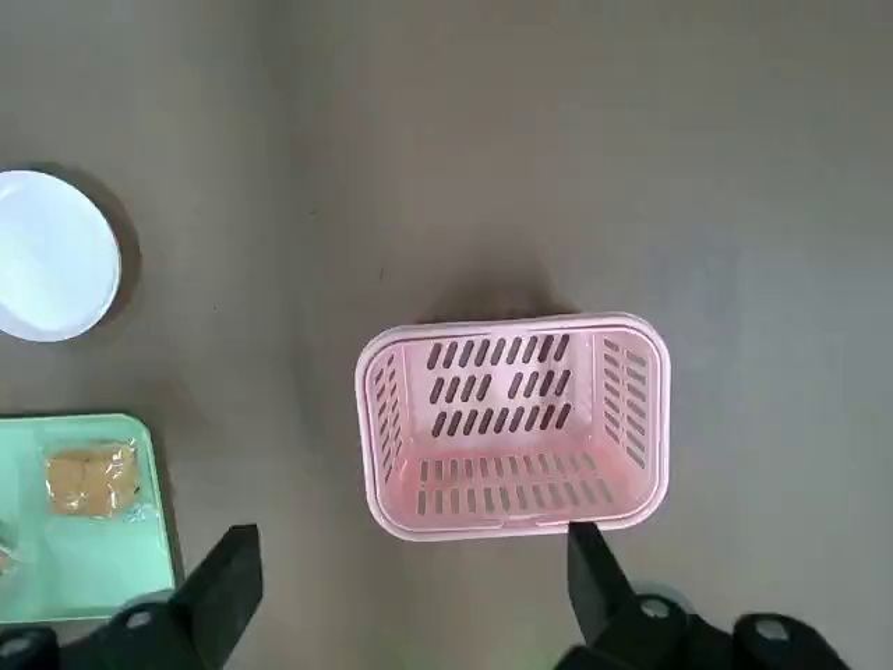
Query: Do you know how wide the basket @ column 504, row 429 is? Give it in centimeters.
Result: Roughly 26.9 centimeters.
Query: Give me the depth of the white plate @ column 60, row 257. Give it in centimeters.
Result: Roughly 59.0 centimeters.
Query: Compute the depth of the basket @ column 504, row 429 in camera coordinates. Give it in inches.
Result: Roughly 24.7 inches.
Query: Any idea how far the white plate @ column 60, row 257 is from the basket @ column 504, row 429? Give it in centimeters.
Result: Roughly 53.0 centimeters.
